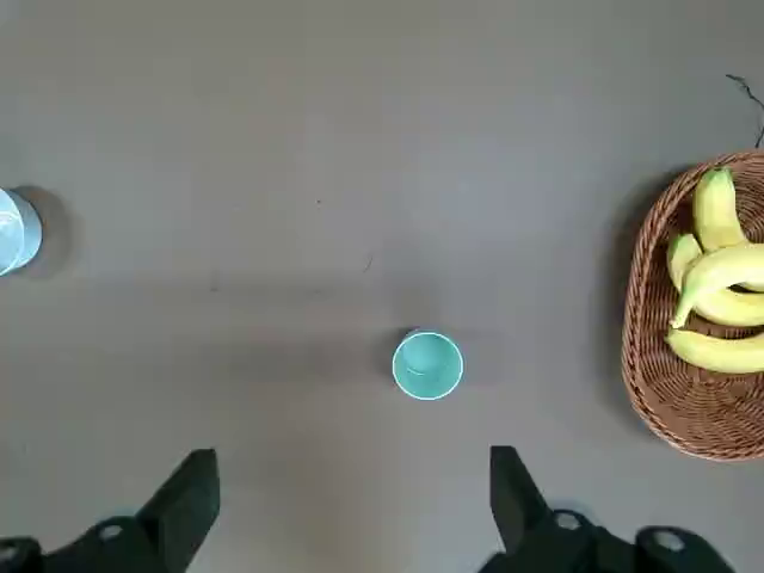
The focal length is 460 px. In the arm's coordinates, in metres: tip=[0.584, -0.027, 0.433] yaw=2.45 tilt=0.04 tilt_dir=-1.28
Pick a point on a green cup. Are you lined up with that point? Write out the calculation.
Green cup: pixel (429, 364)
Where the gripper would land: (390, 300)
Error right in the image ≈ 0.047 m
Error up in the image ≈ -0.078 m
Image right, in the arm's axes = (cos(yaw), sin(yaw)) = (cos(2.45), sin(2.45)) = (-0.770, 0.638)
Image up, in the arm's axes = (-sin(yaw), cos(yaw)) = (-0.638, -0.770)
Move = error right × image right + error up × image up = 0.047 × (-0.770, 0.638) + (-0.078) × (-0.638, -0.770) = (0.014, 0.090) m
Target = tip + move = (0.584, -0.027) + (0.014, 0.090) = (0.598, 0.063) m
Distance to move = √(0.014² + 0.090²) = 0.091 m
Lined up (within 0.02 m)? 0.091 ≥ 0.02, so no
